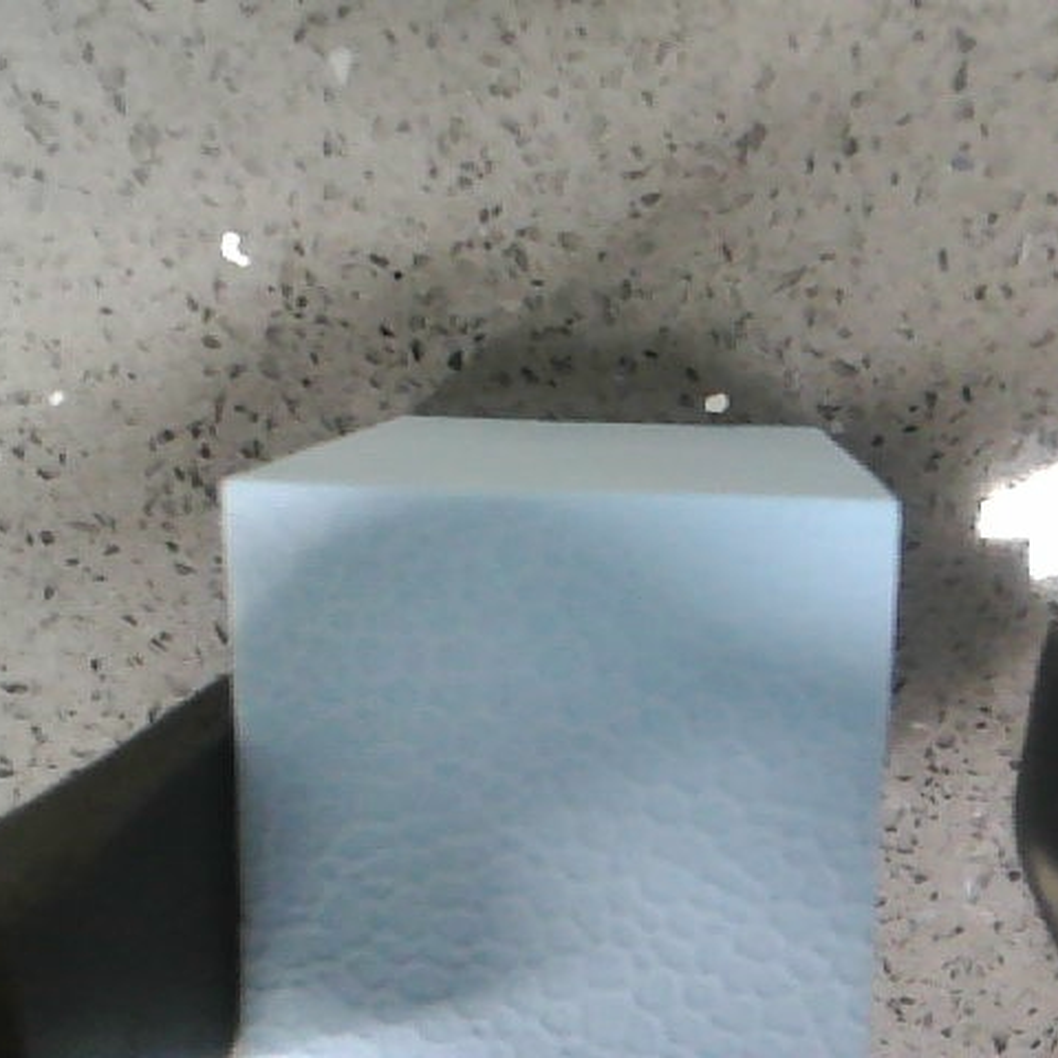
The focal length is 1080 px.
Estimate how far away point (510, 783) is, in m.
0.098
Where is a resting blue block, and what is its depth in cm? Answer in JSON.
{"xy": [563, 666], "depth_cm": 9.7}
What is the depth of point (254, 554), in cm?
9.7
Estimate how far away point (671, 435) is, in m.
0.136
